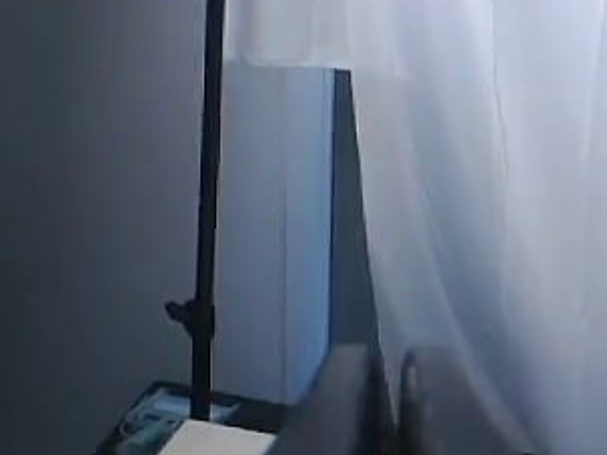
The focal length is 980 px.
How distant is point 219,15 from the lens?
101.2 cm

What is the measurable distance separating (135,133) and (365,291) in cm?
42.2

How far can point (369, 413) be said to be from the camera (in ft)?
0.33

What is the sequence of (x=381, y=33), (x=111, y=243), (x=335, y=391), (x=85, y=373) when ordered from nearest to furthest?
(x=335, y=391)
(x=381, y=33)
(x=111, y=243)
(x=85, y=373)

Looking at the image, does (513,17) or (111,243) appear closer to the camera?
(513,17)

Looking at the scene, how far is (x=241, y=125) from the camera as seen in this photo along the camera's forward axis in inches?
51.10

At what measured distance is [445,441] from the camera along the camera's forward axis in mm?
92

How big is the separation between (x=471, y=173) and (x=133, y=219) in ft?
1.99

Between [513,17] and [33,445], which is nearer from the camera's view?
[513,17]

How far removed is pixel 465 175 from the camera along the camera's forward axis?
1048mm

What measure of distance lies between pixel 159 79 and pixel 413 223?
440 millimetres

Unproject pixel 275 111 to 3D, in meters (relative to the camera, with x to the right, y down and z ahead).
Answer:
(-0.036, -0.151, 1.273)

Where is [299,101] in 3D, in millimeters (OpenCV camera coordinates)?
(-5, -161, 1251)

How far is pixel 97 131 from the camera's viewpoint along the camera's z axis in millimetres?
1438

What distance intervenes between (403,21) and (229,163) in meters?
0.40

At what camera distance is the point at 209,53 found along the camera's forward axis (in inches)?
40.35

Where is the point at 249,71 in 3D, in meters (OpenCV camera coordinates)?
(-0.069, -0.200, 1.257)

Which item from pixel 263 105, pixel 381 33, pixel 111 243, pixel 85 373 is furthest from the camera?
pixel 85 373

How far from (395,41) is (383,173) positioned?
16.5 cm

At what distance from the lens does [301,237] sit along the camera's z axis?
1342 millimetres

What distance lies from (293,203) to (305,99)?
0.508ft

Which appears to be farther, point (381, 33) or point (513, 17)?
point (381, 33)

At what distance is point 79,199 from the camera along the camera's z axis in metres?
1.50
